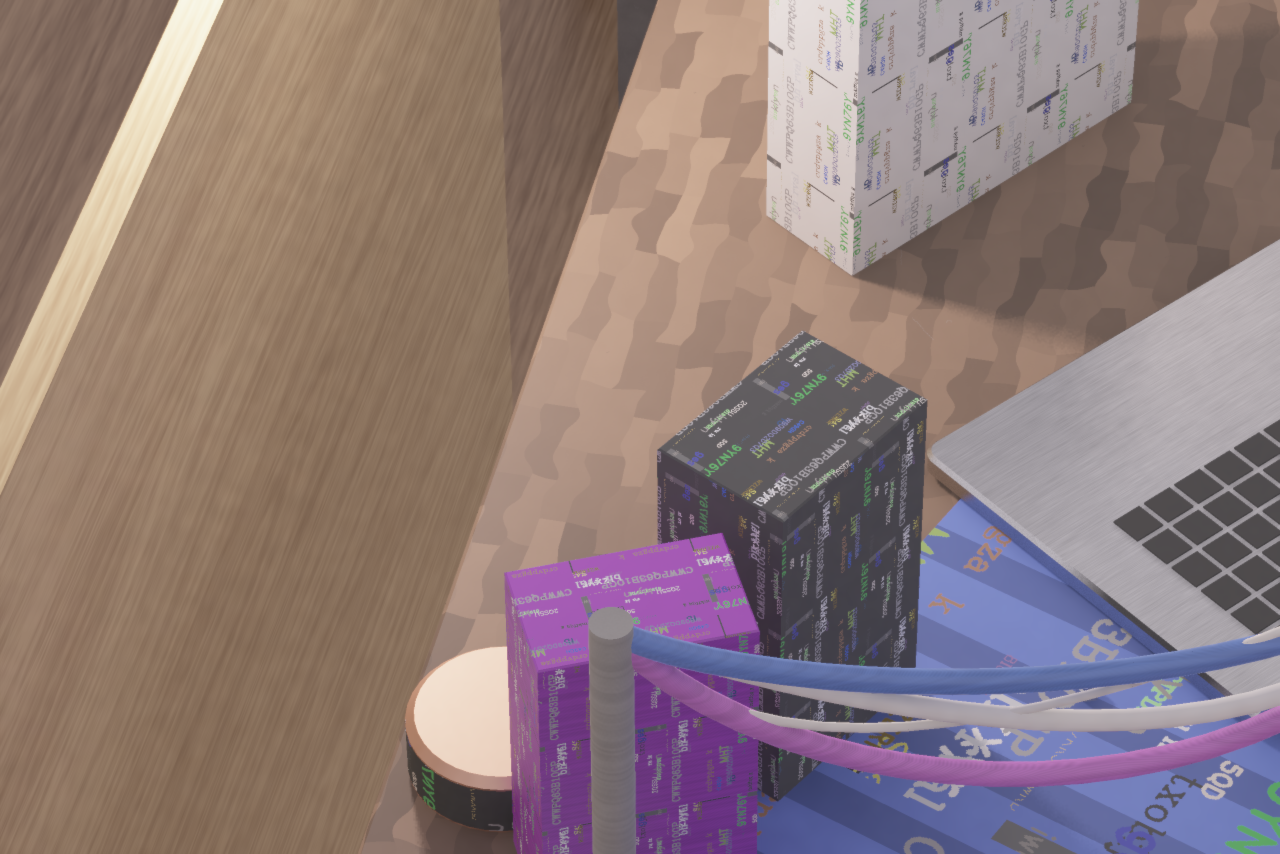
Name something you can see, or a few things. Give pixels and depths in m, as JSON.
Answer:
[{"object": "box", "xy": [809, 519], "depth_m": 2.086}]

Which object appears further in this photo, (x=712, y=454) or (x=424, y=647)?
(x=424, y=647)

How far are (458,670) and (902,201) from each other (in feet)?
1.239

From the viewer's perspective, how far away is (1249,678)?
7.288ft

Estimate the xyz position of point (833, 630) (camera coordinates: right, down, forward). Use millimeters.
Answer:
(82, 87, 2151)

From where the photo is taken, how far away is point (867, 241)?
95.66 inches

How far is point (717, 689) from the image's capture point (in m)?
2.048

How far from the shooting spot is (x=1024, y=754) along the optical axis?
7.236ft

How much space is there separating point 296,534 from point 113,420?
0.393m

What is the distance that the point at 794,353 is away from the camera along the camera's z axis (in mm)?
2142

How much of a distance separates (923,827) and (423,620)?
0.856 m

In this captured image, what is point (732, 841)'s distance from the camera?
211.4 cm

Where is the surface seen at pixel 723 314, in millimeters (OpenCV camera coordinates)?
(40, -54, 2418)

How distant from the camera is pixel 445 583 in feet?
9.973

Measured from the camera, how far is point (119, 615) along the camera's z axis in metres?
2.308

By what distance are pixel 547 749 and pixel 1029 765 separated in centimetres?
19.6

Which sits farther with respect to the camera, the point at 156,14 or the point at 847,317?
the point at 156,14

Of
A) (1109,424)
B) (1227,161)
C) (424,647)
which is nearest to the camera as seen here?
(1109,424)
